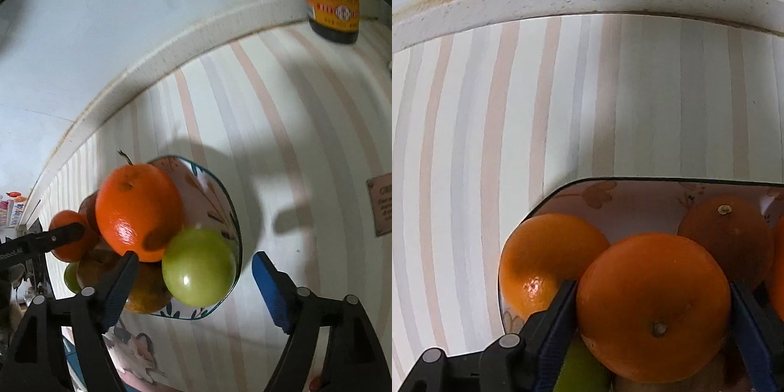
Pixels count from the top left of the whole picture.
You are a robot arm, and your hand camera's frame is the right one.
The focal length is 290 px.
> For this image, determine the depth of the surface at (618, 50).
[A] 167.0 centimeters
[B] 80.0 centimeters
[C] 38.3 centimeters
[D] 18.4 centimeters
D
> For this image, determine the depth of the green apple at (576, 391).
[A] 5.6 centimeters
[B] 2.6 centimeters
[C] 12.0 centimeters
C
> For this image, determine the depth of the patterned plate at (650, 191).
[A] 26.3 centimeters
[B] 9.3 centimeters
[C] 15.7 centimeters
[D] 5.5 centimeters
C
> For this image, determine the depth of the surface at (553, 352).
[A] 7.9 centimeters
[B] 1.2 centimeters
[C] 4.2 centimeters
[D] 2.2 centimeters
A
